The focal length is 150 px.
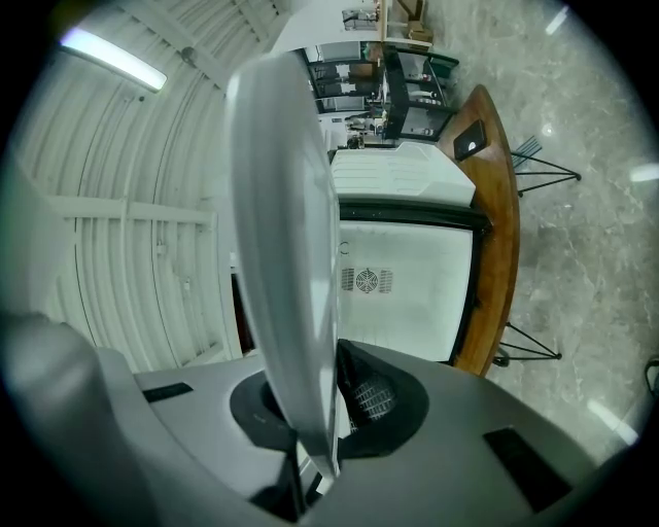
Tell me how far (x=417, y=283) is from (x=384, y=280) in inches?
5.06

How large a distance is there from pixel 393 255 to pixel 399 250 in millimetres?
27

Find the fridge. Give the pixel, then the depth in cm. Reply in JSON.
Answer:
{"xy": [407, 279], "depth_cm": 54.8}

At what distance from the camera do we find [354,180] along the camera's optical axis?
40.4 cm

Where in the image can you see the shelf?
(288,279)

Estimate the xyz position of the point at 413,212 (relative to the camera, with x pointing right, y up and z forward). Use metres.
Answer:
(0.177, 0.110, 0.304)

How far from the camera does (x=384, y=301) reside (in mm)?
569

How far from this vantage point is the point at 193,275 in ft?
4.76

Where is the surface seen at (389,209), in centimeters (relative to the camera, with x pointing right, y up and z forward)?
(12.5, 11.5, 31.0)

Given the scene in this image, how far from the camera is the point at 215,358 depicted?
1513mm

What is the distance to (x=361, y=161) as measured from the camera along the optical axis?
47.3cm

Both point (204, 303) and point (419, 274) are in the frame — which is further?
point (204, 303)

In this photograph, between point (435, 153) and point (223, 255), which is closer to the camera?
point (435, 153)

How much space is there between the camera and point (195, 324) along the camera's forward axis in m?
1.43

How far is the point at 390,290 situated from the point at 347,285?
16.6 cm

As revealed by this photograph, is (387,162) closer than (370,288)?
Yes

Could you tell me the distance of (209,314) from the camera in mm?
1632

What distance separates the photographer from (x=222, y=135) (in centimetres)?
137.5

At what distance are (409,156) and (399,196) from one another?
0.27 m
